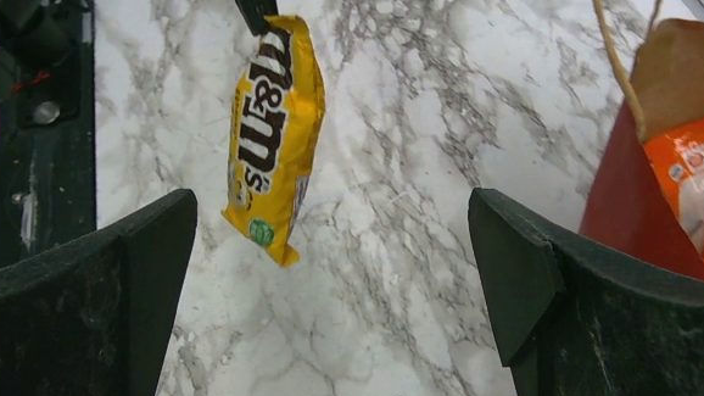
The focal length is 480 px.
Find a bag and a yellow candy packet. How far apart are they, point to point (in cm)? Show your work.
Bag: at (683, 81), depth ≈ 32.1 cm
Yellow candy packet: at (280, 90), depth ≈ 20.9 cm
Offset in the image plane ≈ 25.6 cm
Depth offset = 32.1 − 20.9 = 11.2 cm
Straight-line distance = √(offset in the image plane² + depth offset²) = √(25.6² + 11.2²) = 27.9 cm
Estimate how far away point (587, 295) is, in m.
0.078
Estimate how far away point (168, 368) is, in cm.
41.9
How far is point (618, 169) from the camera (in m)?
0.261
